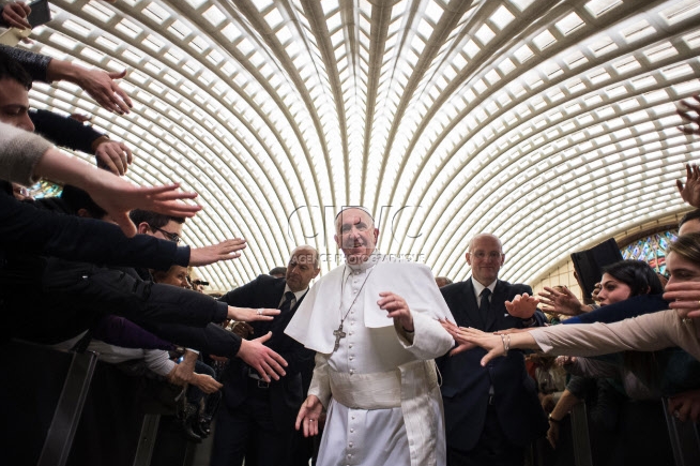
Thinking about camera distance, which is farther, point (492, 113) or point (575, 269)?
point (492, 113)

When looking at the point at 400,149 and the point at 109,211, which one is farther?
the point at 400,149

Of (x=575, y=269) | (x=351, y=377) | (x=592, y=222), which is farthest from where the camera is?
(x=592, y=222)

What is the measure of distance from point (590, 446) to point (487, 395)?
101cm

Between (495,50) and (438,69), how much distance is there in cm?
356

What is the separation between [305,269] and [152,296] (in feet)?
7.87

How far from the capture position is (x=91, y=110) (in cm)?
3105

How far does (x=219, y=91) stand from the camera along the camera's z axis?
28905 mm

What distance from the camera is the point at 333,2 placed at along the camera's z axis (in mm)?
20294

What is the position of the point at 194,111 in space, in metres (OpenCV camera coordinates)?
(-11.73, -9.12, 31.46)

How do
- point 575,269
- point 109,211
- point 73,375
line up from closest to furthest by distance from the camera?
point 109,211 → point 73,375 → point 575,269

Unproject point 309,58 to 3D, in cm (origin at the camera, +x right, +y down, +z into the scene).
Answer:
(-245, -1070, 2549)

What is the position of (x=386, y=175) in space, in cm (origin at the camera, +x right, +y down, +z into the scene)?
(316, -492, 3526)

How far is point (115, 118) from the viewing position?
104 ft

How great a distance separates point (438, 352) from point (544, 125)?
2860 centimetres

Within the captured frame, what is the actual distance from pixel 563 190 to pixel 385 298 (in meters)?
37.3

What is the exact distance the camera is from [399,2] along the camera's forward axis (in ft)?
65.3

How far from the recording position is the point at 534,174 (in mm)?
33161

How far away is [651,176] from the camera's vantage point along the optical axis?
3153 cm

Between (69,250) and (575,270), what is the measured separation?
4.56 m

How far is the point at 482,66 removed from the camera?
22424 mm

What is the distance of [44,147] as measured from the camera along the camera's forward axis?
150 cm

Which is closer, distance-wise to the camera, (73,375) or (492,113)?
(73,375)
